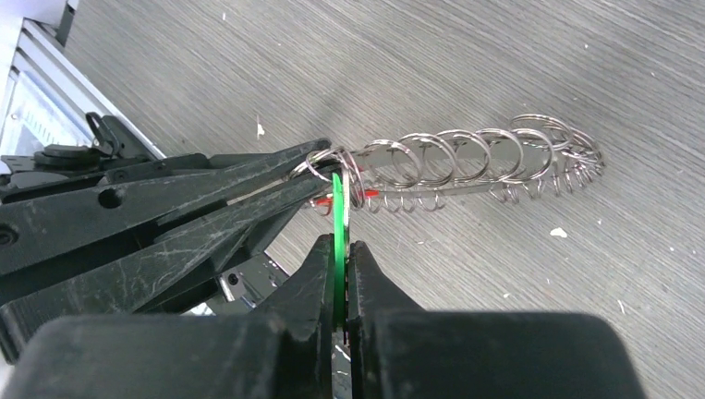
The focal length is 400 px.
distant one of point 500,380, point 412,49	point 412,49
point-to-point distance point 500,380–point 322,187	126 millimeters
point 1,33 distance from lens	538 millimeters
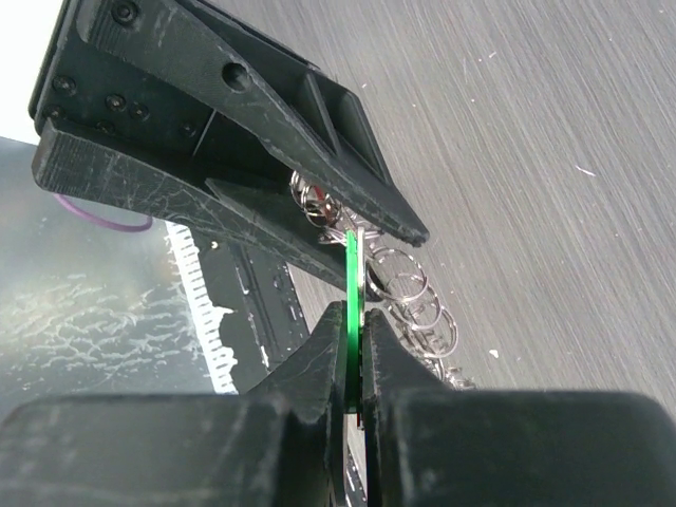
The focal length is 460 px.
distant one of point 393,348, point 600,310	point 600,310
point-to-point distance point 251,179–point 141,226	463 millimeters
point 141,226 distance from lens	598 millimeters
